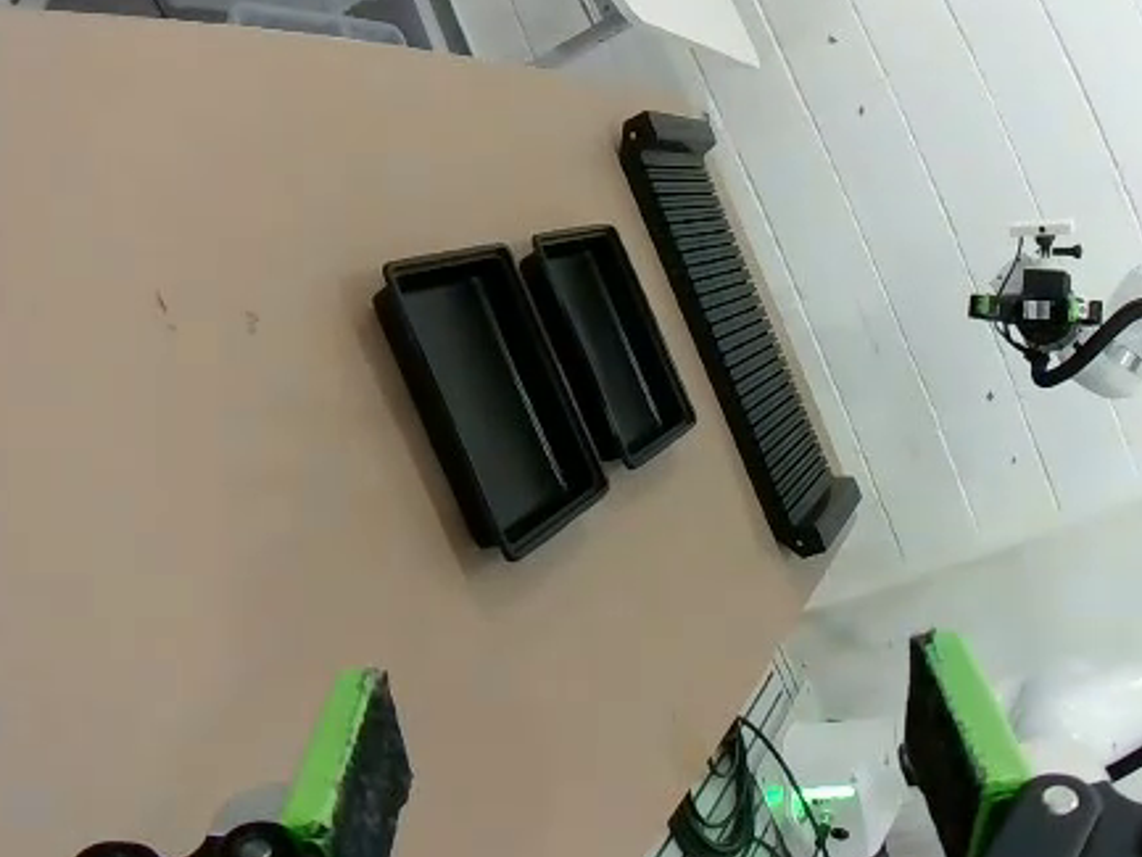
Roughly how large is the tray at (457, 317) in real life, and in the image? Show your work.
True span ≈ 19.0 cm
Edge pixels: (432, 257), (549, 536)
Apparent span = √((549 - 432)² + (536 - 257)²) = 303 px
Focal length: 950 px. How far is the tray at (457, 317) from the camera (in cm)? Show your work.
Distance from the camera = focal length × true span / apparent span = 950 × 19.0 / 303 = 59.6 cm
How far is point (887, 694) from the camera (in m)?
2.15
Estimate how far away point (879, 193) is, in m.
2.11
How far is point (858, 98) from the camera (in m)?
2.09
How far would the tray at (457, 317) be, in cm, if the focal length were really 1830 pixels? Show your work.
Distance from the camera = focal length × true span / apparent span = 1830 × 19.0 / 303 = 114.8 cm
